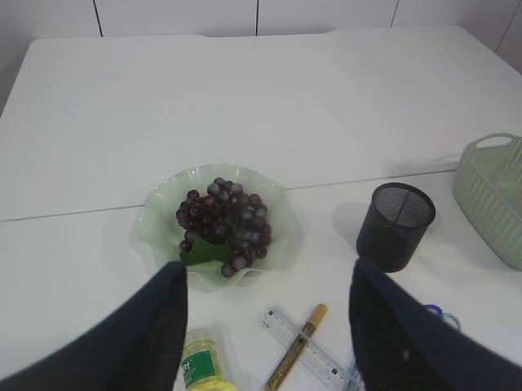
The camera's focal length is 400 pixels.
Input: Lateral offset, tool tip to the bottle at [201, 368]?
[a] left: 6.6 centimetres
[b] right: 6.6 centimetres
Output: [a] left: 6.6 centimetres
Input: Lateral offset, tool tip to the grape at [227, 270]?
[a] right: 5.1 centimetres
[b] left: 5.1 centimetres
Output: [b] left: 5.1 centimetres
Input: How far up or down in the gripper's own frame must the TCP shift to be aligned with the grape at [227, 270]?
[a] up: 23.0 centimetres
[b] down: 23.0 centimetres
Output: [b] down: 23.0 centimetres
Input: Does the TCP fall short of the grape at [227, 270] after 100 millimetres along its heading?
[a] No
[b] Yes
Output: [b] Yes
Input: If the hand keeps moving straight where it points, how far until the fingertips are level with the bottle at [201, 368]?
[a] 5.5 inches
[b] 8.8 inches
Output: [b] 8.8 inches
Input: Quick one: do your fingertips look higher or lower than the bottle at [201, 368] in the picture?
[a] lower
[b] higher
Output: [b] higher
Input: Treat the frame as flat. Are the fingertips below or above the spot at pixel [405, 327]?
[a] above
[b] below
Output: [a] above
